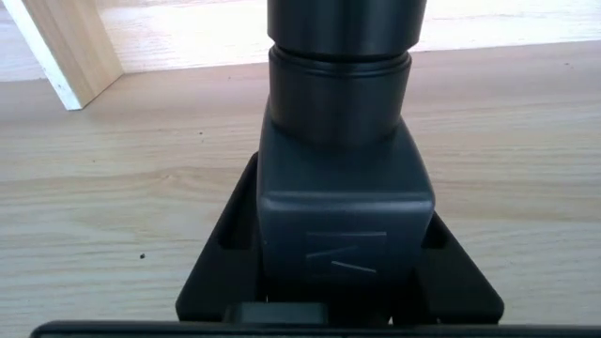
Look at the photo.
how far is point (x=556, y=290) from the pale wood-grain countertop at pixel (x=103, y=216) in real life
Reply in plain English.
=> As the crow flies, the pale wood-grain countertop at pixel (x=103, y=216) to point (x=556, y=290) is 9.8 inches.
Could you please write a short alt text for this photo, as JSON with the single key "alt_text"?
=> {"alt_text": "Black gripper equipment seen from above a pale wood-grain surface"}
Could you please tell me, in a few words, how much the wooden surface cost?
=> Can't tell from the photo.
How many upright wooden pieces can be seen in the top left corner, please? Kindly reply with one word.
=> One
